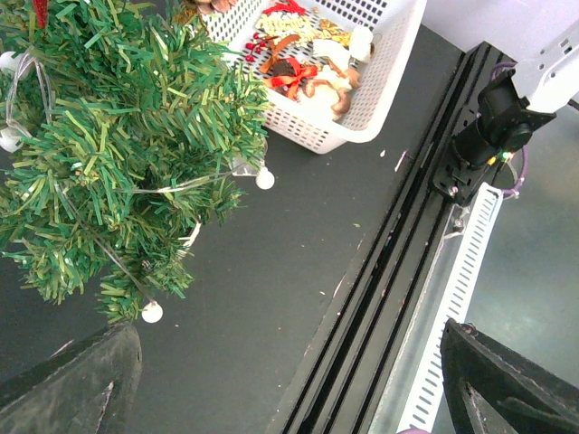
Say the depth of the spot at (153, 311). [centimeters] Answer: Maybe 27.9 cm.
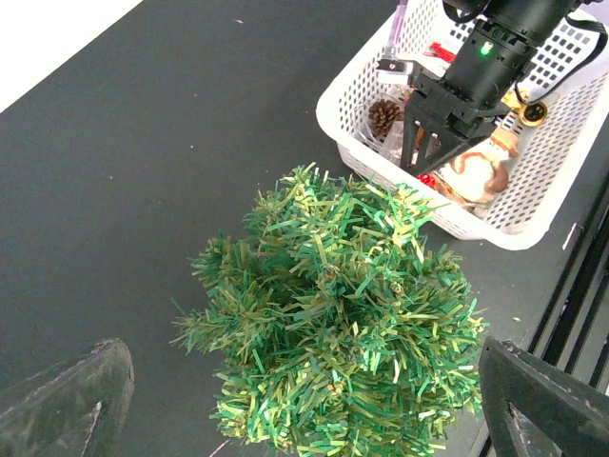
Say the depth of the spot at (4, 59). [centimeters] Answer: Maybe 45.5 cm.
